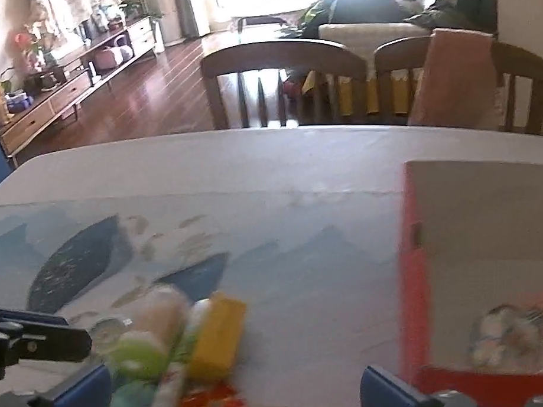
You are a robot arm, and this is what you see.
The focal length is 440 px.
Q1. The yellow block seen at (215, 350) stays where it is. Does the red box seen at (484, 230) need to be moved left or right to reach it?
A1. left

Q2. Would a 2 centimeters gap between the fingers be wide enough for the yellow block seen at (215, 350)?
A2. Nope

Q3. Toward the yellow block seen at (215, 350) in the image: is the red box seen at (484, 230) moved up or down?
A3. down

